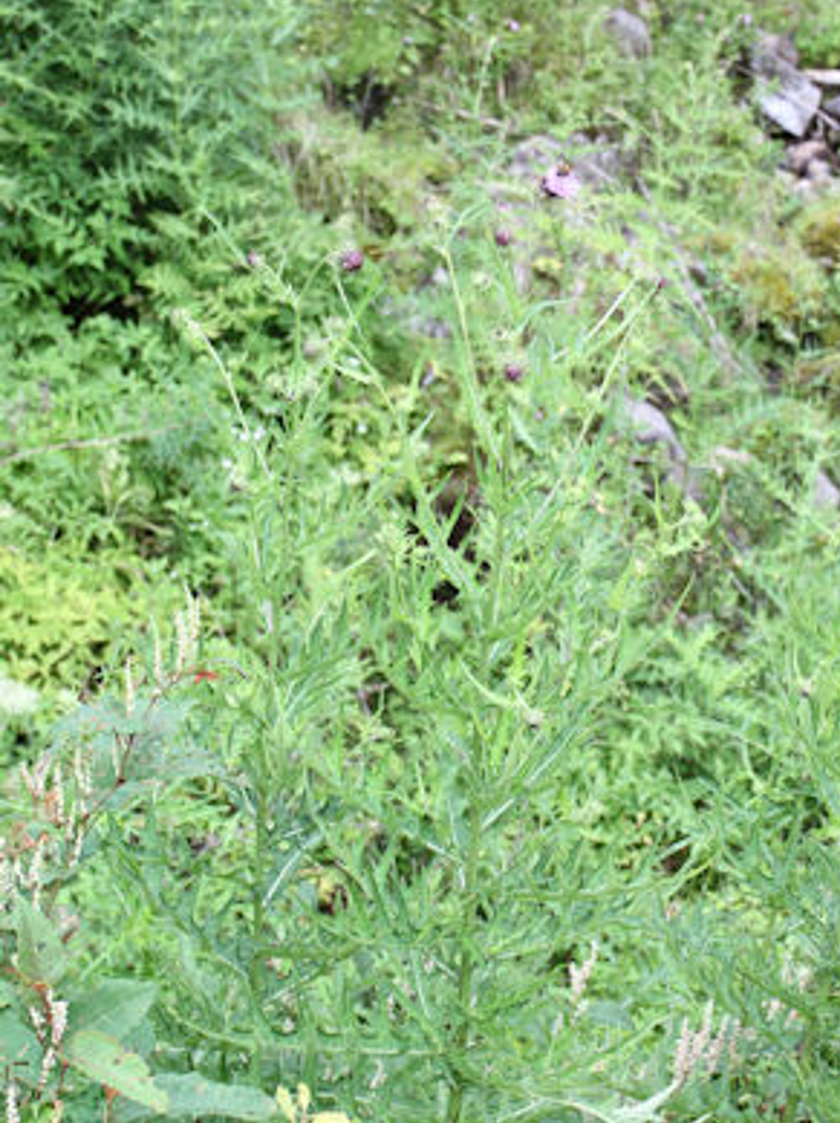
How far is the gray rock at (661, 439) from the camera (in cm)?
412.3
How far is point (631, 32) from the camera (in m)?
6.211
